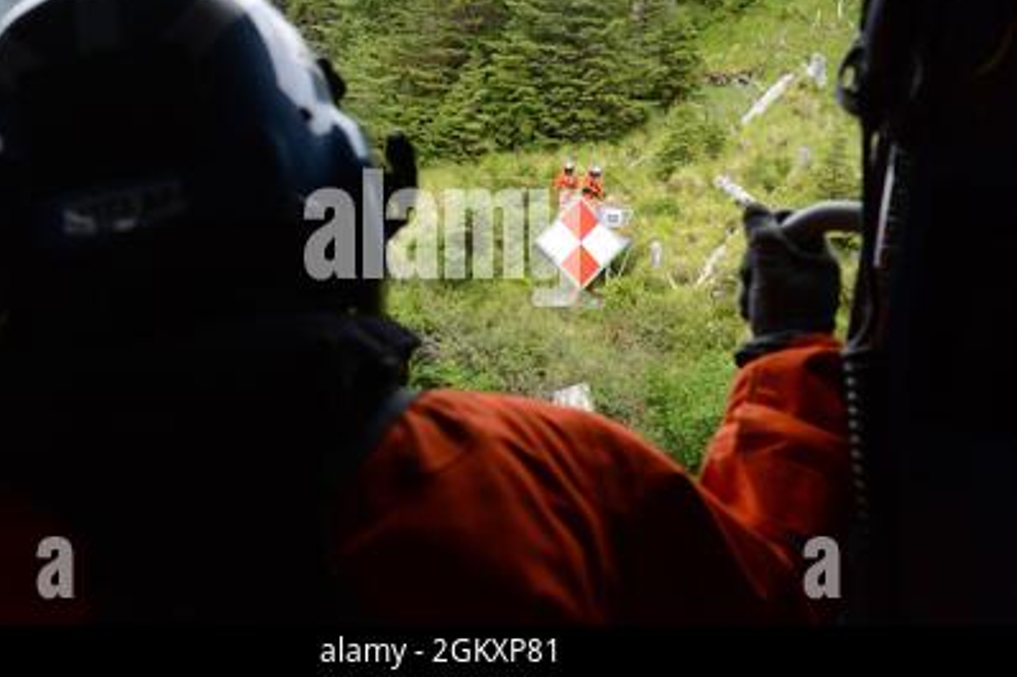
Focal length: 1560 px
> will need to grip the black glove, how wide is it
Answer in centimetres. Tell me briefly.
Close to 10.0 centimeters.
